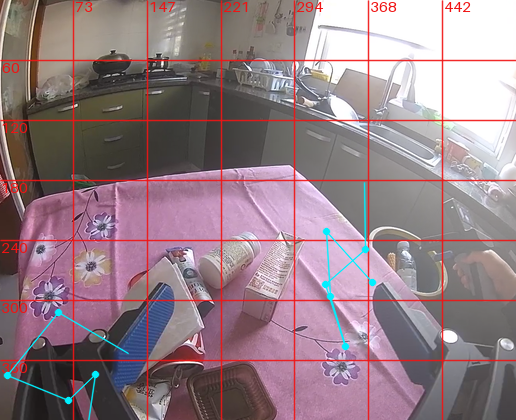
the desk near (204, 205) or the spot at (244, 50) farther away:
the spot at (244, 50)
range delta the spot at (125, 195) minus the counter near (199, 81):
-1.20 metres
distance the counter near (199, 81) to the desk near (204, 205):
1.54 metres
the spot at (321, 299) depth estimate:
0.31 metres
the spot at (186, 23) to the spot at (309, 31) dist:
1.20 metres
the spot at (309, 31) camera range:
1.40 metres
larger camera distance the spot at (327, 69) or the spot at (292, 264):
the spot at (327, 69)
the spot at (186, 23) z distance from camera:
1.72 metres
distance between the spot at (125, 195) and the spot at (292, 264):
0.34 metres
